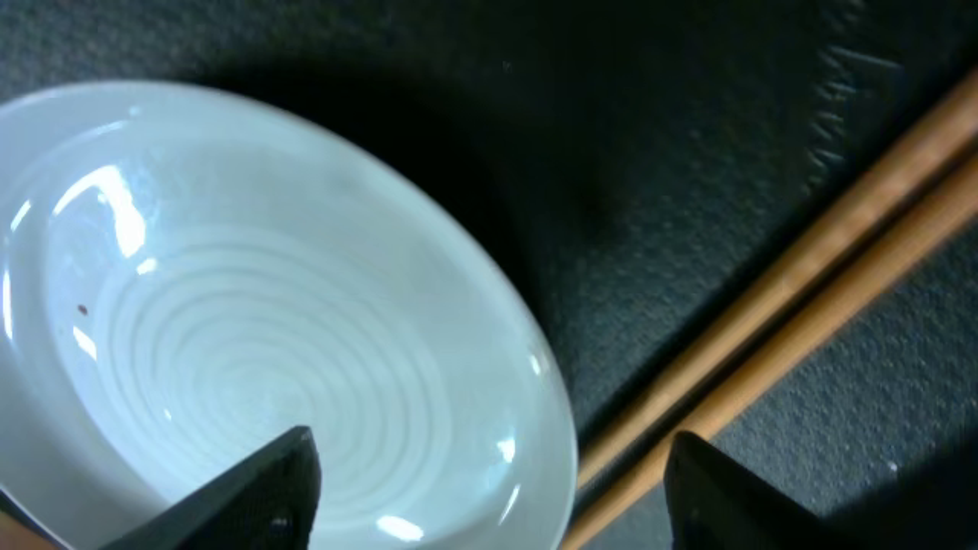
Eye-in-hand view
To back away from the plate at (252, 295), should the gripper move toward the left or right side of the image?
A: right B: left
A
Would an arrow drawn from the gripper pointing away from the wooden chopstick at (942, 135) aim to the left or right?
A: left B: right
A
